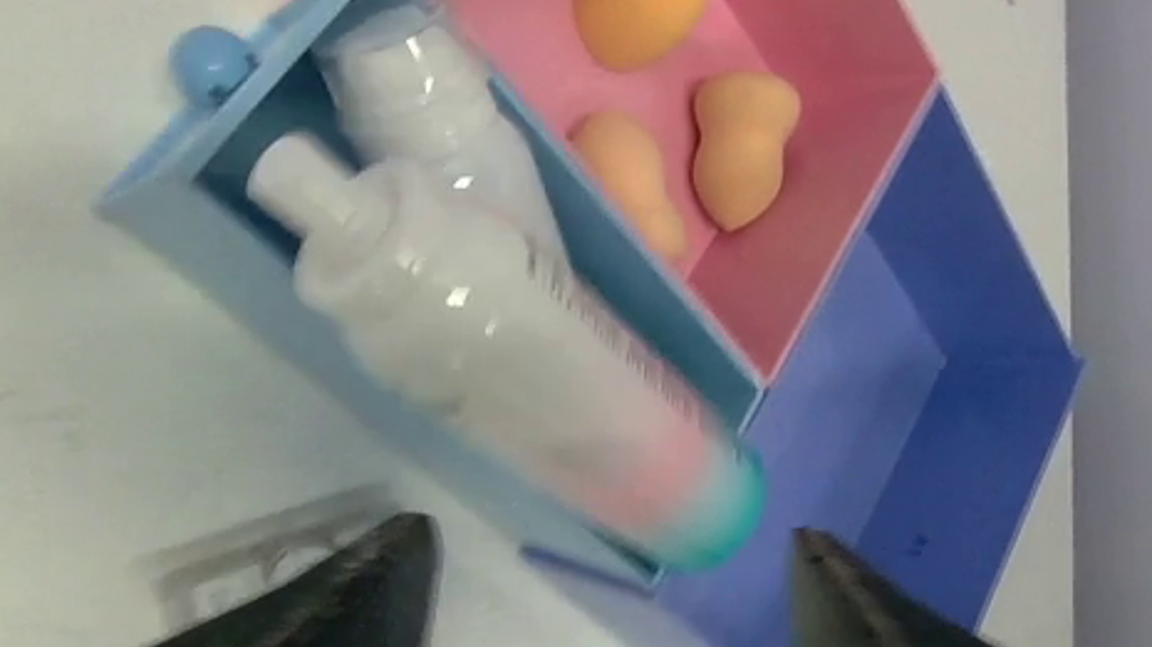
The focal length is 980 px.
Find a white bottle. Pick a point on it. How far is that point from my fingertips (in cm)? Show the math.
Where the fingertips would meet: pixel (604, 547), depth ≈ 14.9 cm
White bottle: pixel (476, 328), depth ≈ 19.1 cm
Forward = object depth - fingertip depth = 19.1 - 14.9 = 4.2 cm
Right of the fingertips ≈ -2.7 cm
Down from the fingertips ≈ -3.8 cm
Straight-line distance = sqrt(forward^2 + right^2 + down^2) = sqrt(4.2^2 + (-2.7)^2 + (-3.8)^2) = 6.3 cm
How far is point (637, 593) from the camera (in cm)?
28.9
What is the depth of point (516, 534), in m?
0.320
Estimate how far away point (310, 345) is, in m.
0.255
